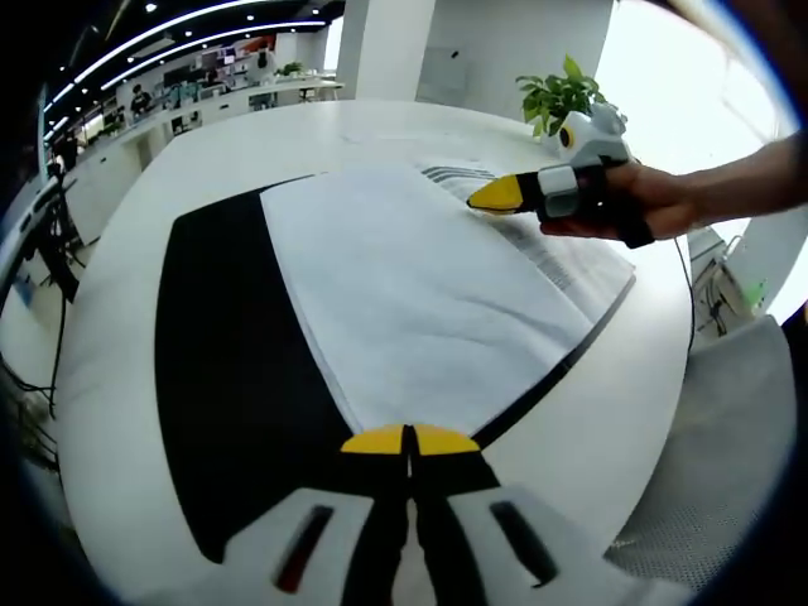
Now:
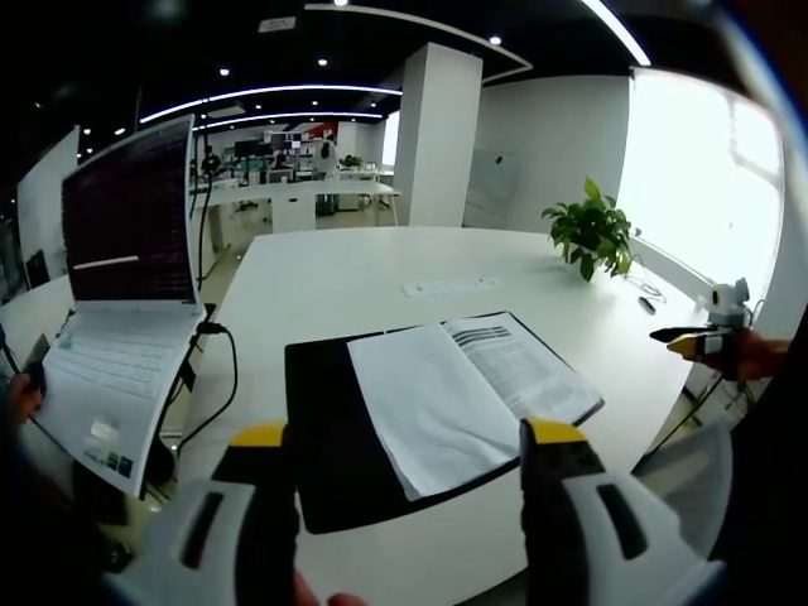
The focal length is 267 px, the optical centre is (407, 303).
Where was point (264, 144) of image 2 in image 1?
[196, 70]
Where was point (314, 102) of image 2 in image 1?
[250, 17]
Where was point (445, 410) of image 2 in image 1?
[433, 267]
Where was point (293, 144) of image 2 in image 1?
[226, 60]
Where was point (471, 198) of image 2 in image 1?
[423, 92]
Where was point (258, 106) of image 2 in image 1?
[188, 33]
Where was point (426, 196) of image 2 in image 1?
[372, 89]
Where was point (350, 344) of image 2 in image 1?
[264, 194]
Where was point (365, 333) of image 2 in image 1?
[288, 179]
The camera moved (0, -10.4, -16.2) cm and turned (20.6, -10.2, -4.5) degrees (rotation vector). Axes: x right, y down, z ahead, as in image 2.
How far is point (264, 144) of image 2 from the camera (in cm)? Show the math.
In image 1: (196, 70)
Lens distortion: too large to triangulate
Depth ≈ 416.8 cm
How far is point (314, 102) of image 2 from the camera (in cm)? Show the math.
In image 1: (250, 17)
Lens distortion: too large to triangulate
Depth ≈ 490.3 cm
